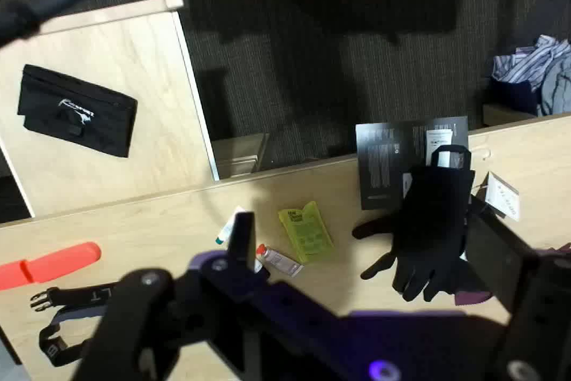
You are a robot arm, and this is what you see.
Query: What is the depth value of the black glove at column 427, row 227?
[1] 54.9 centimetres
[2] 28.3 centimetres
Result: 1
Query: Does the width of the yellow pouch at column 303, row 223 exceed 9.1 centimetres?
[1] No
[2] Yes
Result: 1
Query: What's the as-the-crow-flies distance from the black glove at column 427, row 227 to the yellow pouch at column 303, row 223?
[1] 12.5 centimetres
[2] 26.2 centimetres
[3] 18.1 centimetres
[4] 37.9 centimetres
Result: 3
Query: What's the range from the camera to the yellow pouch at column 303, row 223?
[1] 130.3 centimetres
[2] 60.6 centimetres
Result: 2
